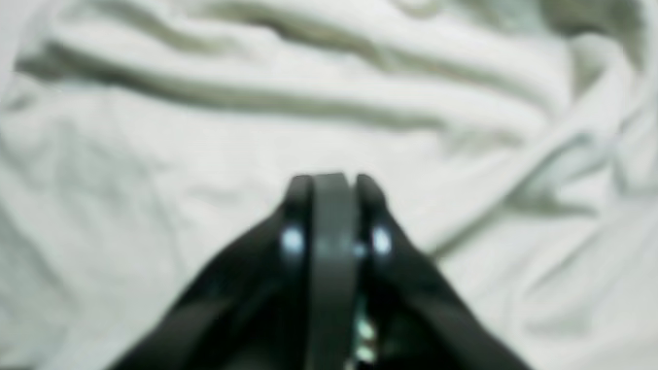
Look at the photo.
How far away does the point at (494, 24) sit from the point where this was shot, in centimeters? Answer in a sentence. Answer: The point at (494, 24) is at a depth of 21.0 centimeters.
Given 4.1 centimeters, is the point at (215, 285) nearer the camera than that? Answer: No
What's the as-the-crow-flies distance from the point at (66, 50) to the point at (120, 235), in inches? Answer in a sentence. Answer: distance from the point at (66, 50) to the point at (120, 235) is roughly 3.5 inches
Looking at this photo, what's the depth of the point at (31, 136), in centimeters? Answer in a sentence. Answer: The point at (31, 136) appears at a camera distance of 23.6 centimeters.
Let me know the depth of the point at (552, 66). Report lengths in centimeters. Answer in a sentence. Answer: The point at (552, 66) is at a depth of 20.3 centimeters.
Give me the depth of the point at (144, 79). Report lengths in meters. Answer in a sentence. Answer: The distance between the lens and the point at (144, 79) is 0.232 meters.
